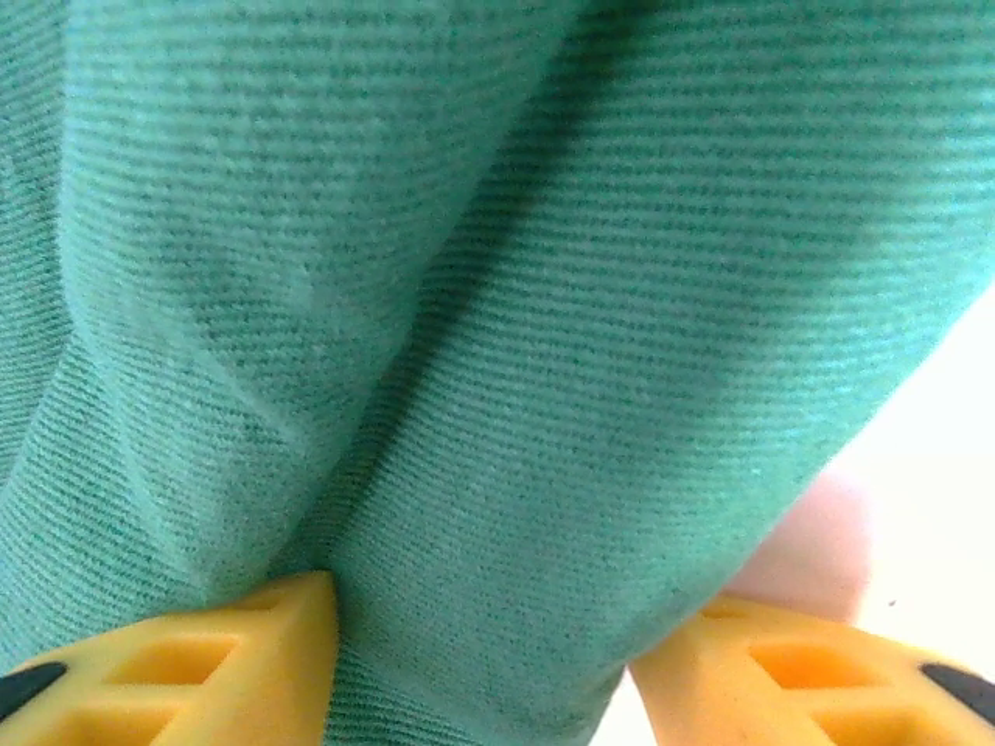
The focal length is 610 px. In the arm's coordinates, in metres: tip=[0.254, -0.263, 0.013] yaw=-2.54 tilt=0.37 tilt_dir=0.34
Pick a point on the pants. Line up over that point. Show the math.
Pants: at (498, 311)
Spot straight below the gripper: (492, 601)
Error right in the image ≈ 0.005 m
Error up in the image ≈ 0.050 m
Image right, in the arm's axes = (cos(yaw), sin(yaw)) = (cos(-2.54), sin(-2.54)) = (-0.824, -0.566)
Image up, in the arm's axes = (-sin(yaw), cos(yaw)) = (0.566, -0.824)
Move = error right × image right + error up × image up = 0.005 × (-0.824, -0.566) + 0.050 × (0.566, -0.824) = (0.024, -0.044) m
New position = tip + move = (0.254, -0.263) + (0.024, -0.044) = (0.278, -0.307) m
Length of the move = √(0.024² + (-0.044)²) = 0.050 m
Lined up before moving (within 0.02 m)? 0.050 ≥ 0.02, so no
